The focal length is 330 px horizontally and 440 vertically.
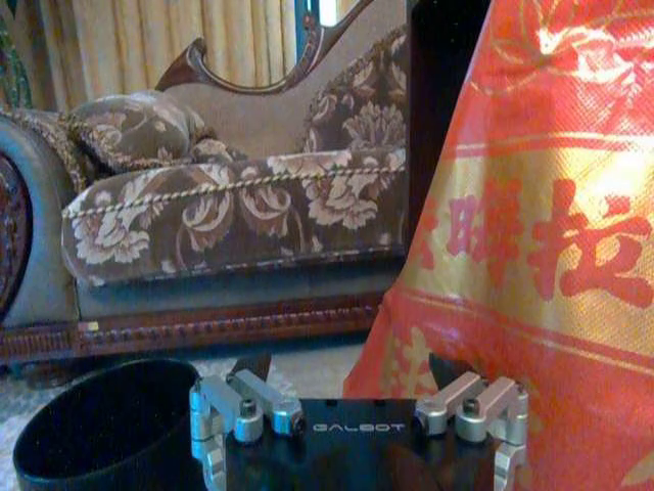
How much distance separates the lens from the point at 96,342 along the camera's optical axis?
0.96 meters

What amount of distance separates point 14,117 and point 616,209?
1197 millimetres

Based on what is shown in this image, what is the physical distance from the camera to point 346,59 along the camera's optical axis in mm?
1719

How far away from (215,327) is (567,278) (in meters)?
0.96

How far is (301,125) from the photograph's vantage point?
1.69m

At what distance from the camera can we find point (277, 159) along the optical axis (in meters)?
0.93

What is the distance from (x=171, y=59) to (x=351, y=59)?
1.31 meters

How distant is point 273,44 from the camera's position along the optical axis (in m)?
2.25

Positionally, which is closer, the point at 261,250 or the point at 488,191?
the point at 488,191

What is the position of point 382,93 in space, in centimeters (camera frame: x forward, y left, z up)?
(147.4, -23.2, 52.8)

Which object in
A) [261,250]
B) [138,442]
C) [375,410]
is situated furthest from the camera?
[261,250]

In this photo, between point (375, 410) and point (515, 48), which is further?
point (515, 48)

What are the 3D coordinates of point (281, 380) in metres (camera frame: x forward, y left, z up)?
(0.975, 0.143, -0.281)

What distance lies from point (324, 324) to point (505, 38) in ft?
2.86

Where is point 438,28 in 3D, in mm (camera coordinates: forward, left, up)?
(557, -183, 283)

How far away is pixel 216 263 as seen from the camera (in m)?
0.87

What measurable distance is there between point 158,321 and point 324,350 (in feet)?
1.67

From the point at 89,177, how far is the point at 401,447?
3.674 ft

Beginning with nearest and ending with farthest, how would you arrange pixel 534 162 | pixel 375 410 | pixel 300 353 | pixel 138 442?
pixel 375 410 → pixel 534 162 → pixel 138 442 → pixel 300 353

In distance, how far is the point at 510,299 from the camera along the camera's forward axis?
17.3 cm

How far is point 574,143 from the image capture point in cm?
15.3

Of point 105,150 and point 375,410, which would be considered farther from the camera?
point 105,150

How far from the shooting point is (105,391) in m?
0.54
